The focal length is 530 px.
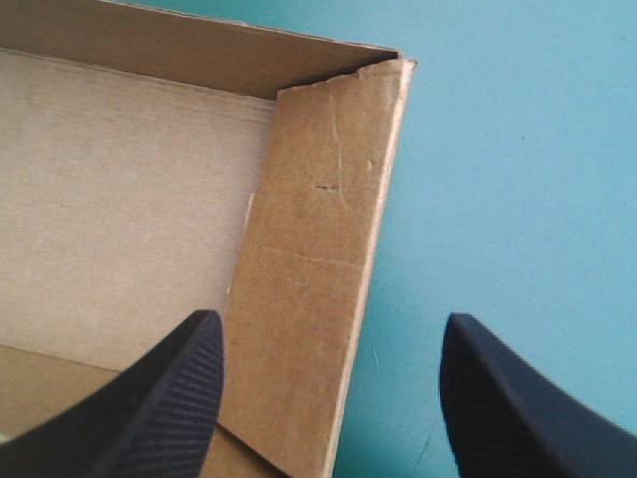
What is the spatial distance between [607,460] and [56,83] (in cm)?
33.5

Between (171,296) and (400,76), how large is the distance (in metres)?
0.186

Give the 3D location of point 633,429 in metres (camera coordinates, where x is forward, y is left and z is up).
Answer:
(0.296, -0.172, -0.103)

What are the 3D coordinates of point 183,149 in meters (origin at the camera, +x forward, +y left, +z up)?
(0.312, 0.079, 0.053)

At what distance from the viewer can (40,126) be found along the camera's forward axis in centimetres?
31.6

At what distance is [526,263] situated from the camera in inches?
11.93

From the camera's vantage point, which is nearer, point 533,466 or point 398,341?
point 533,466

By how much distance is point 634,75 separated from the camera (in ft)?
0.989

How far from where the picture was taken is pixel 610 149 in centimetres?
30.2

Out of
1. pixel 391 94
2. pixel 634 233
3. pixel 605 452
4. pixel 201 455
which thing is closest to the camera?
pixel 605 452

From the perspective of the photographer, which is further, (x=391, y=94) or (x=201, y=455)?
(x=391, y=94)

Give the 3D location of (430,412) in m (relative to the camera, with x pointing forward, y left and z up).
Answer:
(0.302, -0.063, -0.096)

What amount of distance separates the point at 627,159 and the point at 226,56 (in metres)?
0.230

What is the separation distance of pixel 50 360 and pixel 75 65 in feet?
0.560

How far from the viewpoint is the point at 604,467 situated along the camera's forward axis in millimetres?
67

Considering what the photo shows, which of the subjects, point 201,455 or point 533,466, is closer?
point 533,466

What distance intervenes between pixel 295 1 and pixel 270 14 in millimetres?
17

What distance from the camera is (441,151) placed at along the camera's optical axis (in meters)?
0.308

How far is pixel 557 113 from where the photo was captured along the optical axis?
11.96 inches

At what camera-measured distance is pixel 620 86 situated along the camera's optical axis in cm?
30.2

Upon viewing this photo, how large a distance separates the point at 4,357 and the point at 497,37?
12.91 inches

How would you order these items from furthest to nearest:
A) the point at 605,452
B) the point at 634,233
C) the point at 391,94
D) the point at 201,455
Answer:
1. the point at 634,233
2. the point at 391,94
3. the point at 201,455
4. the point at 605,452

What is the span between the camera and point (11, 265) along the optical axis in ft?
1.024
